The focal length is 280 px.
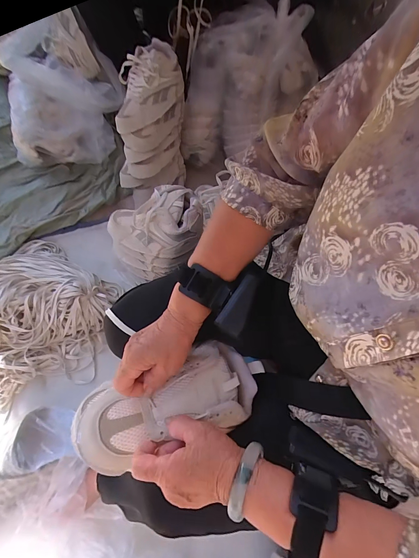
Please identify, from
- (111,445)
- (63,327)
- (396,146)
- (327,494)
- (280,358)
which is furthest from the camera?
(63,327)

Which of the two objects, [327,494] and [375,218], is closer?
[375,218]

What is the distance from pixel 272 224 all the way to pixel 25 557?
946 mm

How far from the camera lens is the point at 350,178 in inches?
7.50

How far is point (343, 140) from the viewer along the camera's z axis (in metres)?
0.22

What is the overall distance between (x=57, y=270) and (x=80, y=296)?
121 millimetres

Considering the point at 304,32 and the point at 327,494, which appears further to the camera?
the point at 304,32

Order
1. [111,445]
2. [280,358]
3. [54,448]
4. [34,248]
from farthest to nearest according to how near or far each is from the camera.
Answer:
1. [34,248]
2. [54,448]
3. [280,358]
4. [111,445]

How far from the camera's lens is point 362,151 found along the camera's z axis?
7.11 inches

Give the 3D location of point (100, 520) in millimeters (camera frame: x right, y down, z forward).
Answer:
(-234, 516, 605)

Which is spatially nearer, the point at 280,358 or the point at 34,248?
the point at 280,358

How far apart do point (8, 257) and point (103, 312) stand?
0.31 metres

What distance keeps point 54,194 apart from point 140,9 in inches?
29.37

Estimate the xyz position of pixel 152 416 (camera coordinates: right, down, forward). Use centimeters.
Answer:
(-6.7, 16.1, 33.0)

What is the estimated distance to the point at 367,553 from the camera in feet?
0.66

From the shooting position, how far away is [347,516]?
221mm

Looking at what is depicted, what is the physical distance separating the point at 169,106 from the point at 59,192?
0.44 metres

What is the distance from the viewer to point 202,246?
0.31 metres

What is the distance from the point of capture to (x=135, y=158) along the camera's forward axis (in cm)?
76.2

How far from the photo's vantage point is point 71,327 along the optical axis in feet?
2.33

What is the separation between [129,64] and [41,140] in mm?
346

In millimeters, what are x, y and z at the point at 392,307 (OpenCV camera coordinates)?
(121, 19, 187)

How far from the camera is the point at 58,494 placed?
55.3 cm
